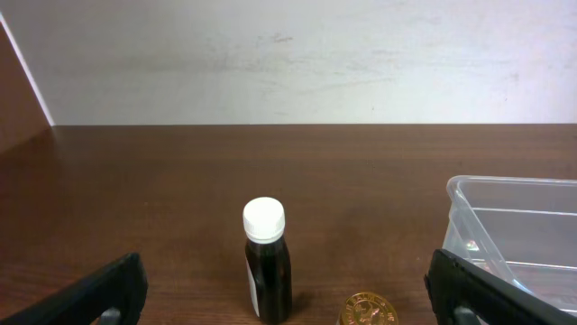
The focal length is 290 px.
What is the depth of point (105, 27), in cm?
54.1
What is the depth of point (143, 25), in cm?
53.8
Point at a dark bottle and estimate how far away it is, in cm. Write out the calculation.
Pixel: (263, 213)
Opposite edges: (247, 263), (288, 258)
Apparent size = √((288 - 247)² + (263 - 258)²) = 41 px
Real size ≈ 3.1 cm
Depth = focal length × real size / apparent size = 290 × 3.1 / 41 = 21.9 cm
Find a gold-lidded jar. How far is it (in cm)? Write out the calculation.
Pixel: (367, 310)
Opposite edges: (342, 308), (393, 308)
Apparent size = 393 - 342 = 51 px
Real size ≈ 3.6 cm
Depth = focal length × real size / apparent size = 290 × 3.6 / 51 = 20.5 cm
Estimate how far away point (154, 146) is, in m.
0.546
